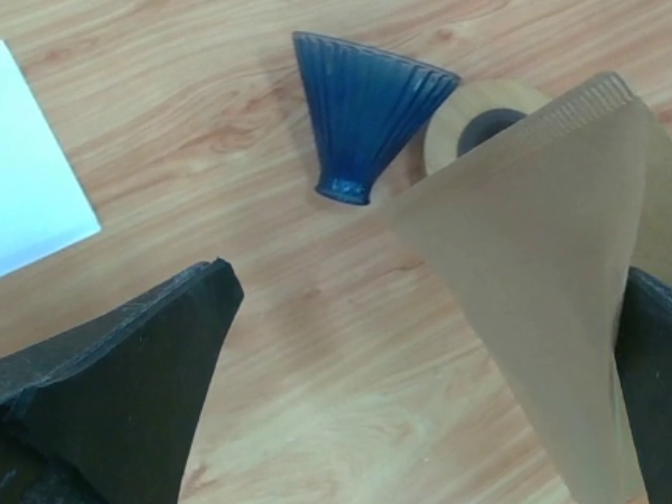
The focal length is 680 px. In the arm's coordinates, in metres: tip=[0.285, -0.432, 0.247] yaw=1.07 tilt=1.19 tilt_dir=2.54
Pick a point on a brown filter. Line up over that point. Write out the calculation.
Brown filter: pixel (517, 223)
Going straight down, the gripper lands at: (315, 349)
Error right in the image ≈ 0.020 m
Error up in the image ≈ 0.011 m
Image right, in the arm's axes = (cos(yaw), sin(yaw)) = (cos(1.07), sin(1.07)) = (0.480, 0.877)
Image up, in the arm's axes = (-sin(yaw), cos(yaw)) = (-0.877, 0.480)
Move = error right · image right + error up · image up = 0.020 · (0.480, 0.877) + 0.011 · (-0.877, 0.480) = (0.000, 0.023) m
New position = tip + move = (0.285, -0.432) + (0.000, 0.023) = (0.285, -0.409) m
Distance to move = √(0.000² + 0.023²) = 0.023 m
Lined up to begin with (within 0.02 m)? 0.023 ≥ 0.02, so no
